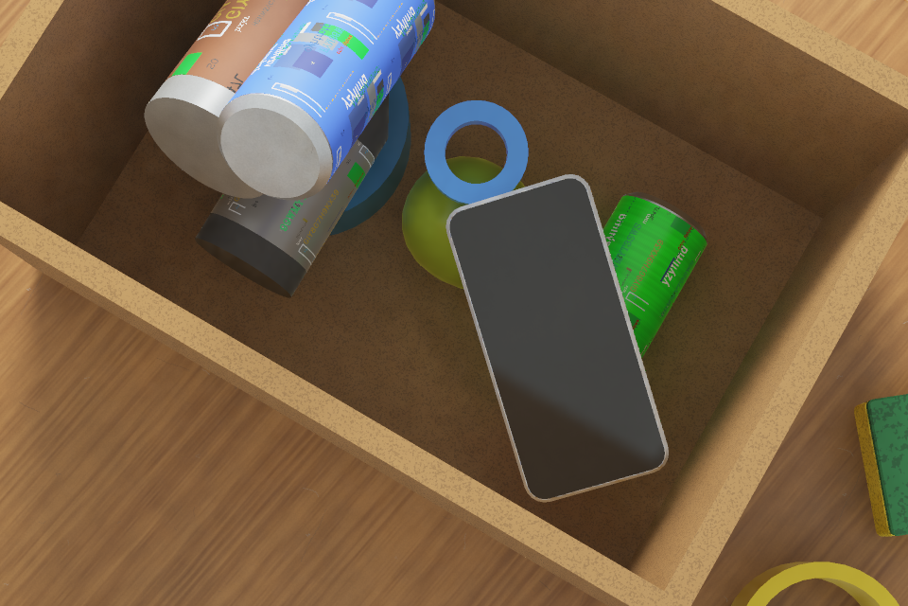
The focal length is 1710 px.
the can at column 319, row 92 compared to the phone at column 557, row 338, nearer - the can
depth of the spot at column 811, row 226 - 37.8 inches
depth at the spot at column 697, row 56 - 32.6 inches
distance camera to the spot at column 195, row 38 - 37.7 inches
